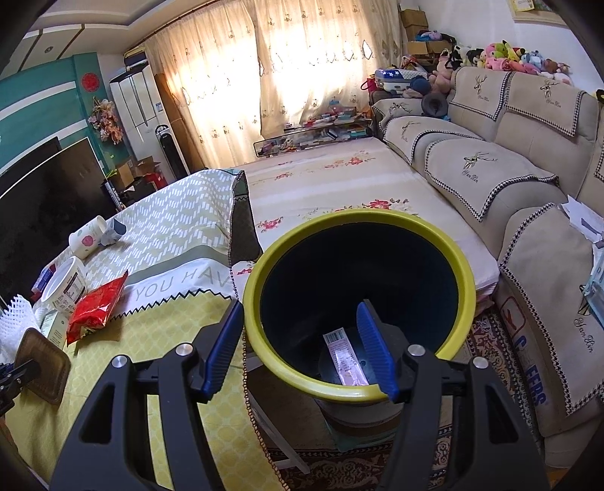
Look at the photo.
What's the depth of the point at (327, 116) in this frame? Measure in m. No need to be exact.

2.3

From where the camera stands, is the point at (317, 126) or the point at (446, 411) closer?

point at (446, 411)

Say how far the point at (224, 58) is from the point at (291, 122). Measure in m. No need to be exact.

1.2

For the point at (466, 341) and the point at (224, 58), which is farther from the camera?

point at (224, 58)

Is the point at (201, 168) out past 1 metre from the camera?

yes

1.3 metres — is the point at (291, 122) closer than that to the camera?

no

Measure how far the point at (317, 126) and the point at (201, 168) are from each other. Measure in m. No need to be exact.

1.5

